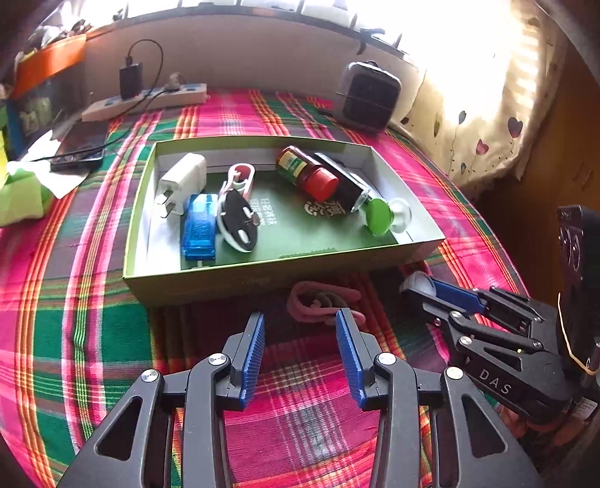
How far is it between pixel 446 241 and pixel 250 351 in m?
0.256

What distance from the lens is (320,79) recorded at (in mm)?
454

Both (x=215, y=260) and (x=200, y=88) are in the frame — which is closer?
(x=215, y=260)

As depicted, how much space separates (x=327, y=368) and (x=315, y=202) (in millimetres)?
144

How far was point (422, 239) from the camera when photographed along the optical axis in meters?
0.204

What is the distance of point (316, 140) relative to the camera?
0.224 meters

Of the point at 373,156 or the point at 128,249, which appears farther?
the point at 373,156

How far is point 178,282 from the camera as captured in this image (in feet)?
0.345

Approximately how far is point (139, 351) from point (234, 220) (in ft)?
0.330

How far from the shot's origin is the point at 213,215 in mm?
151

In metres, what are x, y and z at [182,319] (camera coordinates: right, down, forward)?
(-0.070, 0.038, 0.122)

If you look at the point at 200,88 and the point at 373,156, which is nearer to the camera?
the point at 373,156

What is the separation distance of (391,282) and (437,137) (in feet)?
1.876

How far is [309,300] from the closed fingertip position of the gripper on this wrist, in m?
0.017

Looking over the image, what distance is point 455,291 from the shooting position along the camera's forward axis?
0.155 metres

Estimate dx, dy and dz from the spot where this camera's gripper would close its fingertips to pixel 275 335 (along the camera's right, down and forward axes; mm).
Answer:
(-14, 13, 2)

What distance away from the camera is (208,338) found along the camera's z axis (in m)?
0.120

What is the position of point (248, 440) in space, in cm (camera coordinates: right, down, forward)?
(-2.7, 9.8, 9.1)

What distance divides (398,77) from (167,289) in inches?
28.30

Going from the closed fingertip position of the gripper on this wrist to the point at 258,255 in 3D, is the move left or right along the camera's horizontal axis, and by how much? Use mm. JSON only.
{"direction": "left", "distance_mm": 28}

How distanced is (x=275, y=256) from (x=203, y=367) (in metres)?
0.101

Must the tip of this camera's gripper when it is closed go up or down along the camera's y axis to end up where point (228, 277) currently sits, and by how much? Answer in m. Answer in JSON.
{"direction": "up", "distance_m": 0.023}

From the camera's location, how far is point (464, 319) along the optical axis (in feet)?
0.378

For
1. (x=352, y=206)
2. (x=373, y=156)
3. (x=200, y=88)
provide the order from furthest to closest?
1. (x=200, y=88)
2. (x=373, y=156)
3. (x=352, y=206)

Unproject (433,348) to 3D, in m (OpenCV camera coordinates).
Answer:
(0.106, 0.074, 0.149)

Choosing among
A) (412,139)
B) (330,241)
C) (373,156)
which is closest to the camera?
(330,241)

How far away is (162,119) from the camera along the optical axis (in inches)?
10.40
